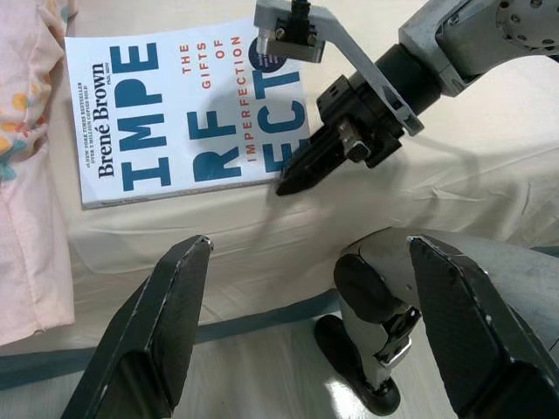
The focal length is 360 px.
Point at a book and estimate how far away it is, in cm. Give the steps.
Location: (183, 111)
Opposite edges: (75, 123), (304, 99)
Apparent size = √((304 - 75)² + (123 - 99)²) = 230 px
Physical size ≈ 20.6 cm
Depth = focal length × physical size / apparent size = 360 × 20.6 / 230 = 32.2 cm
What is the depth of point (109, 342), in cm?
6.7
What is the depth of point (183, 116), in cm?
32.3
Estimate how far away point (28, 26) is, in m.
0.341
